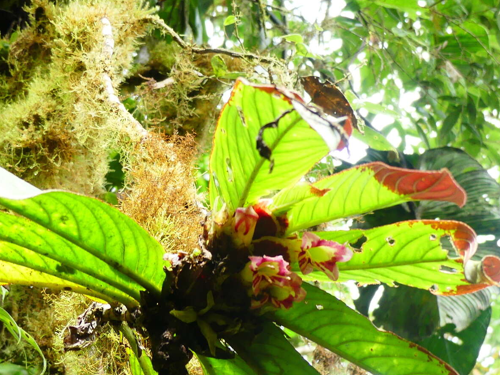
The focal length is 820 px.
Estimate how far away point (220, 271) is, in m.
0.416
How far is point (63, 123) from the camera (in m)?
0.655
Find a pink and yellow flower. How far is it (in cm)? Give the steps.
Pixel: (271, 282)
Edge pixels: (245, 265), (301, 300)
Span in the image = √((301 - 245)² + (300 - 265)²) = 66 px
Real span ≈ 3.3 cm
Distance from the camera = focal length · real span / span in the image = 820 · 3.3 / 66 = 41.0 cm
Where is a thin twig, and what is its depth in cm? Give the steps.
Pixel: (209, 50)
Edge pixels: (146, 18), (279, 62)
Span in the image = √((279 - 146)² + (62 - 18)²) = 140 px
Real span ≈ 11.9 cm
Distance from the camera = focal length · real span / span in the image = 820 · 11.9 / 140 = 69.7 cm
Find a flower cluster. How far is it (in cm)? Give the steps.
Pixel: (280, 256)
Edge pixels: (224, 228), (336, 280)
Span in the image = √((336 - 224)² + (280 - 228)²) = 123 px
Real span ≈ 6.3 cm
Distance from the camera = focal length · real span / span in the image = 820 · 6.3 / 123 = 42.0 cm
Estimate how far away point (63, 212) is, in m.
0.389
